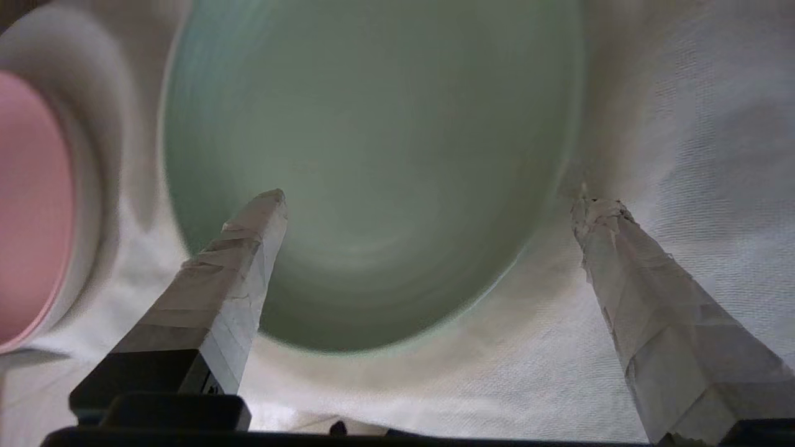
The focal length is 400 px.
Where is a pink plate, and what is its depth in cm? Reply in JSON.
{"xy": [37, 180], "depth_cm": 28.0}
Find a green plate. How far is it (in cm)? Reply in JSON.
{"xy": [382, 106], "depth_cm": 16.2}
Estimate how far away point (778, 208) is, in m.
0.10
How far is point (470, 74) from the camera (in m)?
0.14
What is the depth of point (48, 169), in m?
0.27
